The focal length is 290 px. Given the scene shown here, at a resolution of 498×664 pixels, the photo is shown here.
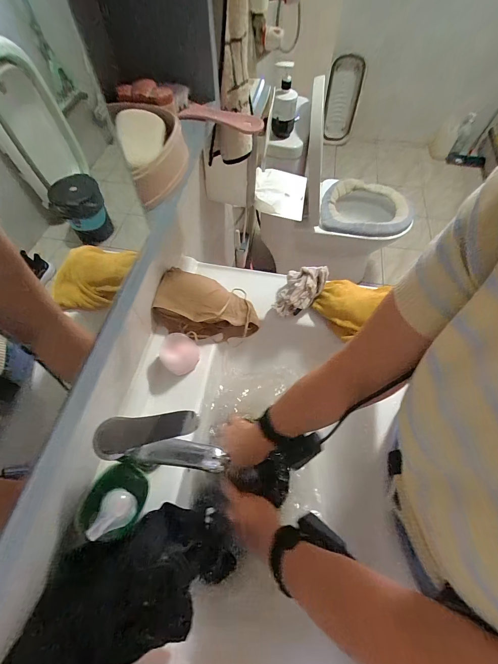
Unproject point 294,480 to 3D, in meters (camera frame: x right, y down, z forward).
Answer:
(0.082, 0.269, 0.534)

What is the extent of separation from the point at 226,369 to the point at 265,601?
1.256 feet

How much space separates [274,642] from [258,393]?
0.368 metres

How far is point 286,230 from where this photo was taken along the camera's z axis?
131.7 centimetres

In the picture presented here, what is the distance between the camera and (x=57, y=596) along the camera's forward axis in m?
0.333

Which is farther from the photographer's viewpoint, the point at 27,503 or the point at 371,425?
the point at 371,425

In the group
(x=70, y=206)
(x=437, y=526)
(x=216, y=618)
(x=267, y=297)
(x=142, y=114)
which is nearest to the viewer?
(x=437, y=526)

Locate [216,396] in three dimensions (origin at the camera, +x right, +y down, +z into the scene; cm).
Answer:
(-6.6, 13.1, 59.3)

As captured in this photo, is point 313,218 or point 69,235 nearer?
point 313,218

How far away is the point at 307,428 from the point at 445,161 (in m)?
2.514

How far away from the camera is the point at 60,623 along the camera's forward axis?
32.1 centimetres

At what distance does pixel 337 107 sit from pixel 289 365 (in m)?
2.182

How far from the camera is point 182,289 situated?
0.541 meters

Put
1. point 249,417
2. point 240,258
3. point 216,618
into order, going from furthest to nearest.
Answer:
1. point 240,258
2. point 249,417
3. point 216,618

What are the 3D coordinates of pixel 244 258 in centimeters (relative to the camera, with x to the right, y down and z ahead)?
(-2.1, -32.1, 128.7)

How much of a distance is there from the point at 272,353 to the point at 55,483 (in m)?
0.413

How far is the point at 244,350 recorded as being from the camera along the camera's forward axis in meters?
0.615

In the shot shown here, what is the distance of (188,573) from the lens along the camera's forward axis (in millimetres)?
390

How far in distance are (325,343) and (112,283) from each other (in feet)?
1.458

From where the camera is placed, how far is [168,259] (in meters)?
0.657

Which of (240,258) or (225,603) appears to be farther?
(240,258)

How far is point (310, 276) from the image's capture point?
1.861ft

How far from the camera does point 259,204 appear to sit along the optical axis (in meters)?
0.738
